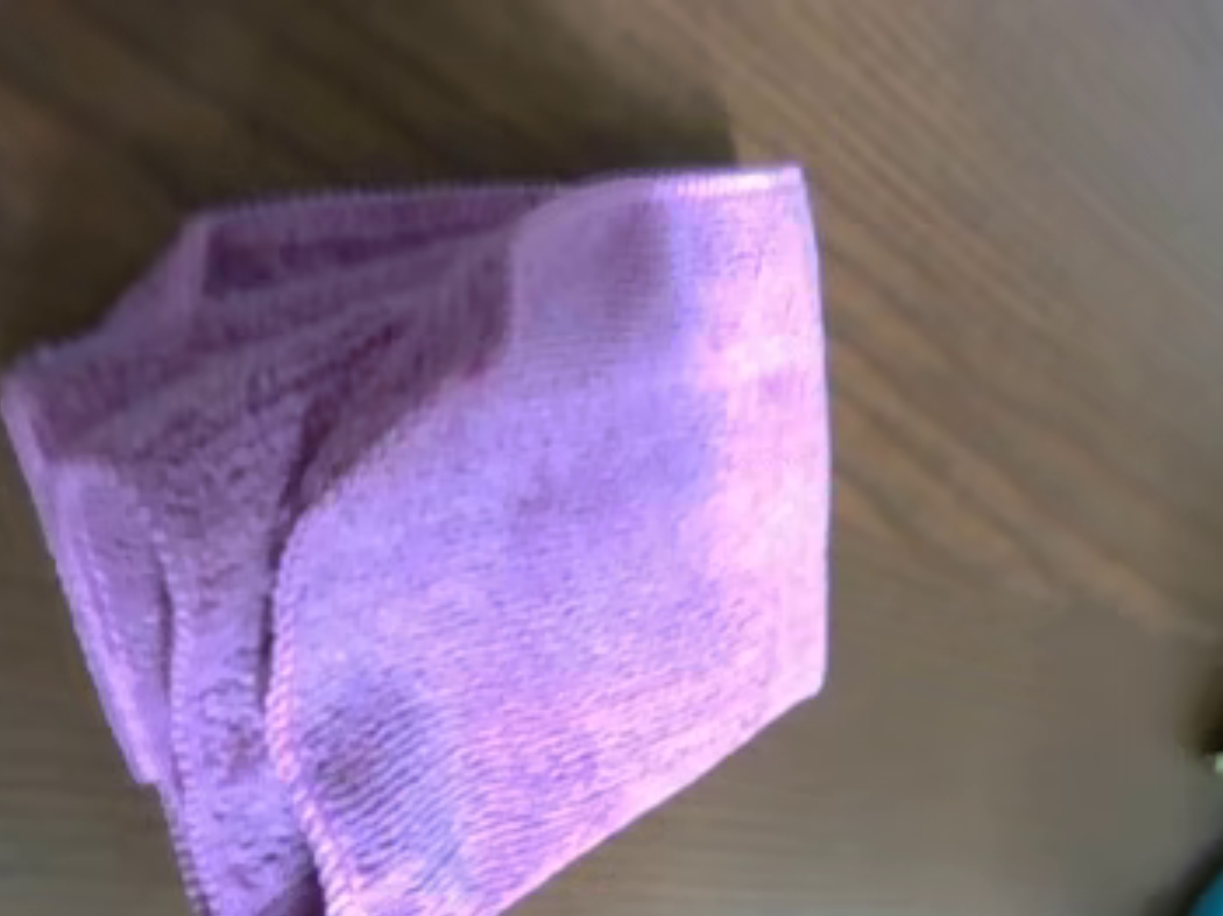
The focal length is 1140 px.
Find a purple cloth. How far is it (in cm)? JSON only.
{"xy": [424, 435], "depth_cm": 15.5}
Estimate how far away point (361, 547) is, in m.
0.160
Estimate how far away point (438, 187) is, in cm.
20.4
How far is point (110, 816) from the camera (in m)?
0.186
